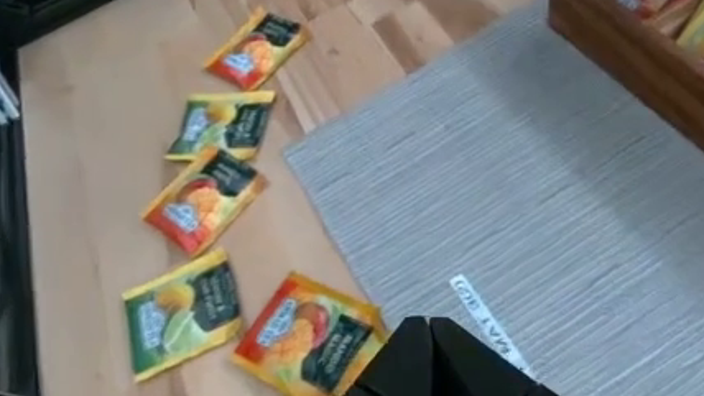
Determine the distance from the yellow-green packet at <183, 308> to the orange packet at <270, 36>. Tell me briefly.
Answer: 248 millimetres
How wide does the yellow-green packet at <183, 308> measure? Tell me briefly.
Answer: Approximately 77 millimetres.
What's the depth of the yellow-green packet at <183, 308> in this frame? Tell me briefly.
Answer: Its depth is about 344 millimetres.
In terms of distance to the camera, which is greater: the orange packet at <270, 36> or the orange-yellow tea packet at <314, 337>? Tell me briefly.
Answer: I think the orange packet.
